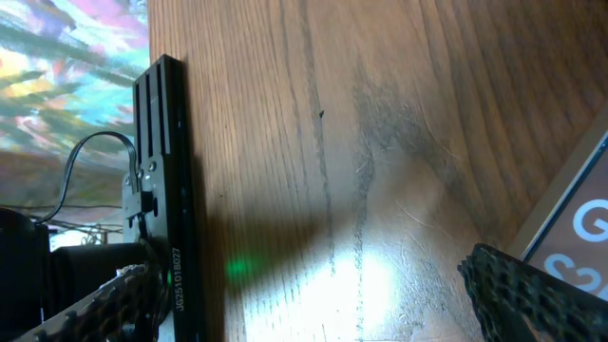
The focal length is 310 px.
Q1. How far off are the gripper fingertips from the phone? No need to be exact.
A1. 106 mm from the fingertips.

